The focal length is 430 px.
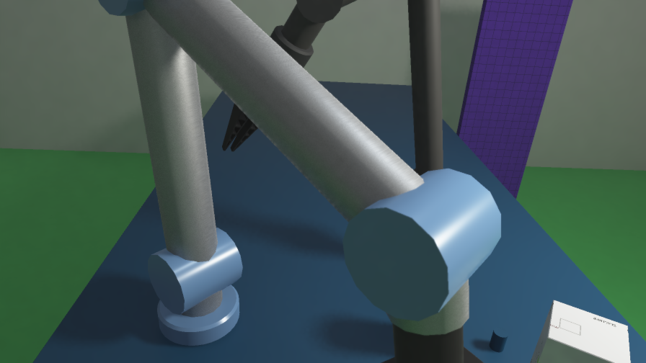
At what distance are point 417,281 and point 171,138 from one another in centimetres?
36.4

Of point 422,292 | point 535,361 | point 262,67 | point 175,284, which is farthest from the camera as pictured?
point 175,284

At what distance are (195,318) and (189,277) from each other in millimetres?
89

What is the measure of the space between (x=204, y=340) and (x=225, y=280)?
0.306 feet

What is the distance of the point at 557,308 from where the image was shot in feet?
1.632

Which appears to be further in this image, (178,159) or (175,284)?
(175,284)

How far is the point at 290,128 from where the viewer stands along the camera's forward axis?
1.258 ft

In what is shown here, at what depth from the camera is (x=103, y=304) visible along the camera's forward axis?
28.18 inches

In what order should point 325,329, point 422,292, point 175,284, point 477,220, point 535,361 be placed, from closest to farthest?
point 422,292 < point 477,220 < point 535,361 < point 175,284 < point 325,329

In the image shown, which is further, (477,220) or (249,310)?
(249,310)

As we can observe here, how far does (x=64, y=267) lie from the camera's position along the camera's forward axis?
2081 millimetres

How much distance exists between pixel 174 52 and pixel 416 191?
1.112ft

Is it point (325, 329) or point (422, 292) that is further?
point (325, 329)

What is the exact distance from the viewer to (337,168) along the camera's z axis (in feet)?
1.192

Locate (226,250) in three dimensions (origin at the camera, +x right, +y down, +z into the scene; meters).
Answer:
(-0.145, 0.104, 0.649)

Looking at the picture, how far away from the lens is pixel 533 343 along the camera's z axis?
2.262 feet

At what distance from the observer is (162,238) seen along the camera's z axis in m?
0.894

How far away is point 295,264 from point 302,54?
0.412m

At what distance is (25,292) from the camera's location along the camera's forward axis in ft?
6.287

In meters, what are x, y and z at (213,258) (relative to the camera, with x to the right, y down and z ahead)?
(-0.160, 0.112, 0.632)

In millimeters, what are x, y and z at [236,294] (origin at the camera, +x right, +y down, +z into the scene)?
(-142, 184, 704)

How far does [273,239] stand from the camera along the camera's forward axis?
914mm

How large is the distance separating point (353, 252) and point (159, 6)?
1.063 ft
